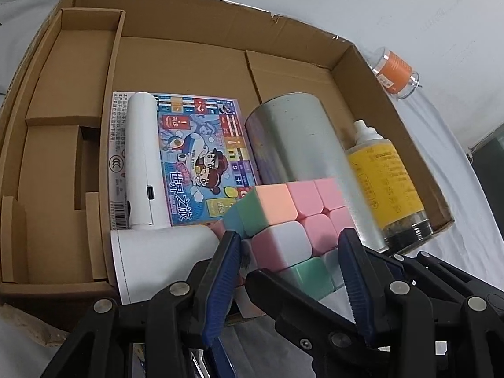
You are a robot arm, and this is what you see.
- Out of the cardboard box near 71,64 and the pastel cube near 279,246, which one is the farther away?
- the cardboard box
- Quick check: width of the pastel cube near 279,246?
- 2.5 cm
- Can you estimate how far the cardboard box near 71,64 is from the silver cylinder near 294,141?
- 21.6 cm
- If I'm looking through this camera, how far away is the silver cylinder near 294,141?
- 22.6 cm
